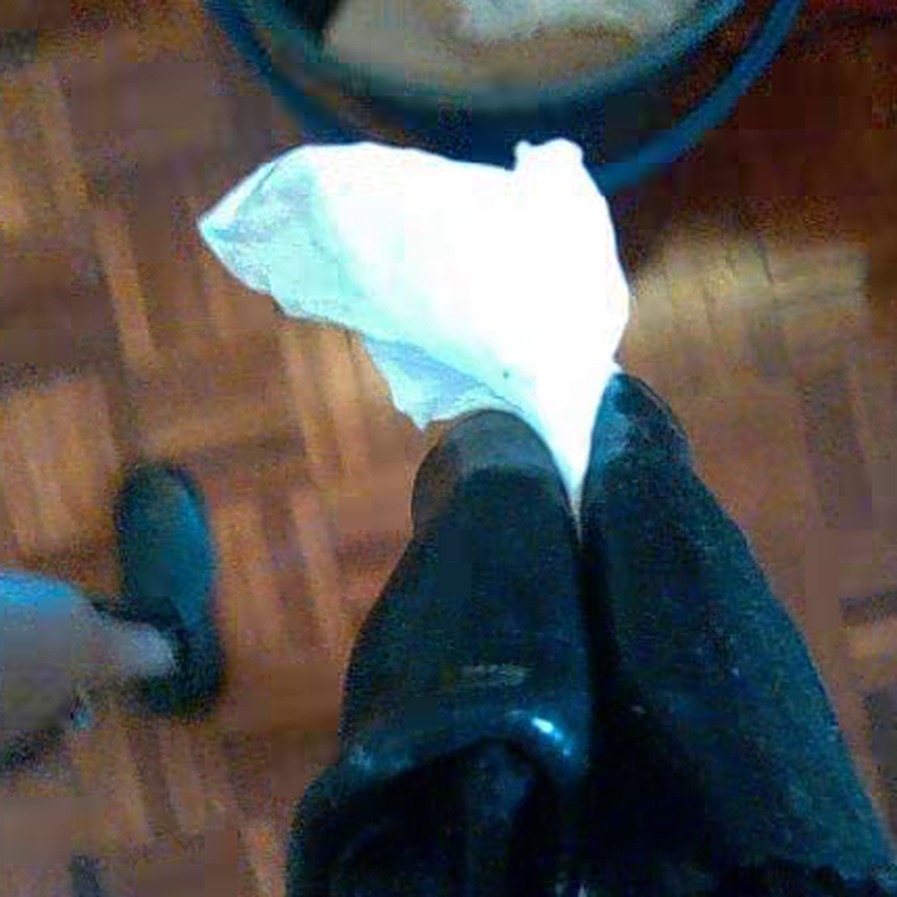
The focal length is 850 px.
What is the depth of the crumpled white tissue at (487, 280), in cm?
8.4
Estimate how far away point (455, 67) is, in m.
0.427
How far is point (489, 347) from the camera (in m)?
0.080
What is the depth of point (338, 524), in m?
0.631
